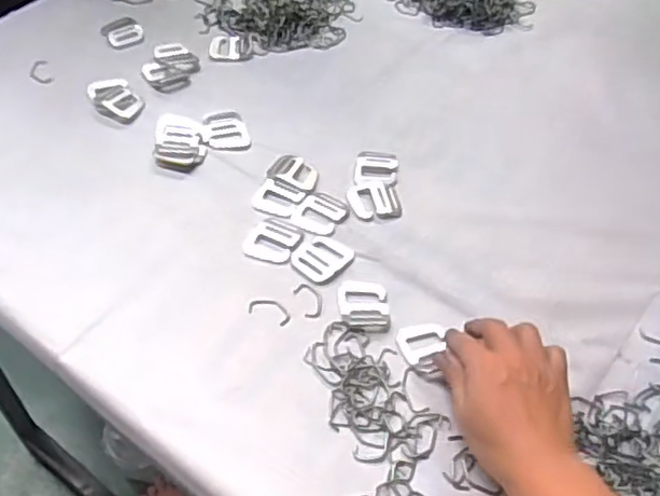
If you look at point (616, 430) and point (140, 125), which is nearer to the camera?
point (616, 430)

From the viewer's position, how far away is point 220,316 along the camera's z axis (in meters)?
0.55

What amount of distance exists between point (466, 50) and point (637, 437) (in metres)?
0.49

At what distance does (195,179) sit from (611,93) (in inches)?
18.75

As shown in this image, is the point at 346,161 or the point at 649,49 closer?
the point at 346,161

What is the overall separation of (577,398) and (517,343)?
3.22 inches

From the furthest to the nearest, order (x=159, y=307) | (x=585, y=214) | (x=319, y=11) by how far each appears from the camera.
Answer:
(x=319, y=11), (x=585, y=214), (x=159, y=307)

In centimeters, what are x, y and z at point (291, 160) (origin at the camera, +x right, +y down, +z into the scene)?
(-3.7, -8.4, 65.0)

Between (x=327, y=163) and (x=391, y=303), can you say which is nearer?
(x=391, y=303)

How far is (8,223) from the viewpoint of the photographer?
1.951 ft

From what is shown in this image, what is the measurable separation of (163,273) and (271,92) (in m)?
0.26

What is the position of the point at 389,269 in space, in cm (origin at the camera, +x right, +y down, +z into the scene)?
(5.1, 1.8, 58.1)

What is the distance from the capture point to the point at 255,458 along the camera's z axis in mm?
474

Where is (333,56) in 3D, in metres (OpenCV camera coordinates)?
(0.004, -0.219, 0.776)

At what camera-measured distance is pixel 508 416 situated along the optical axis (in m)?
0.43

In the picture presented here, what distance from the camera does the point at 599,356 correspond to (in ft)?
1.79

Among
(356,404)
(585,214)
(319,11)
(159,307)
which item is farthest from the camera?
(319,11)

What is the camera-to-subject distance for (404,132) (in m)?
0.69

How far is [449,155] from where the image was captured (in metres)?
0.68

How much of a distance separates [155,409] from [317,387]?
12.0 centimetres

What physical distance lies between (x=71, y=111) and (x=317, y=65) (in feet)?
0.88

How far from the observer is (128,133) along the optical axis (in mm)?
667

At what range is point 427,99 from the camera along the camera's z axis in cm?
73.0
